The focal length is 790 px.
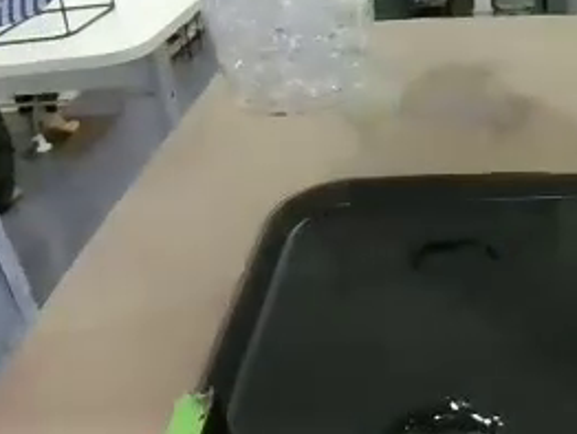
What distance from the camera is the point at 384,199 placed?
520 mm

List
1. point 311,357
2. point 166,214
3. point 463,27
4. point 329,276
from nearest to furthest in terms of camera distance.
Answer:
point 311,357 → point 329,276 → point 166,214 → point 463,27

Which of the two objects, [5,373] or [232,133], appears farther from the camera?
[232,133]

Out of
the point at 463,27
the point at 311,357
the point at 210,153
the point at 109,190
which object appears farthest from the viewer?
the point at 109,190

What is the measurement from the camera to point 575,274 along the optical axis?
1.399ft

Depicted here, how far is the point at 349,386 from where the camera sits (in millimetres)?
379

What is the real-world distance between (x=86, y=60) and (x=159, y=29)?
0.098 m

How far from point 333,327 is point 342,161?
0.616 ft

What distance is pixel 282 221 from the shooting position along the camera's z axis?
500mm

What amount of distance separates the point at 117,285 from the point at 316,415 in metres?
0.173

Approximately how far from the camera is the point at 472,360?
38.2cm

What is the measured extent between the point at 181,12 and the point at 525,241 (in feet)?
2.159

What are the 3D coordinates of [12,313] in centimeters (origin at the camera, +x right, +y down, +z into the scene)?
(-20.0, 7.0, 54.7)

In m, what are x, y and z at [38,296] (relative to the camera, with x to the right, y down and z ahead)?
(-0.681, 0.215, 2.081)

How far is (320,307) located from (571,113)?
0.979 ft

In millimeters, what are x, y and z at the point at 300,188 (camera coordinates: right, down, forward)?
(8, -20, 552)

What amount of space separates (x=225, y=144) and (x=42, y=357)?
26.3 centimetres

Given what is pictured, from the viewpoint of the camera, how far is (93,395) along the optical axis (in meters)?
0.398

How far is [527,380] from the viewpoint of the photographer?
362 millimetres

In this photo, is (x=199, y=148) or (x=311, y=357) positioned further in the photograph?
(x=199, y=148)

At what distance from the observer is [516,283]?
42.8 centimetres

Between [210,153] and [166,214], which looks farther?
[210,153]

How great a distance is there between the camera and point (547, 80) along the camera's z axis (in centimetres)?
66.8
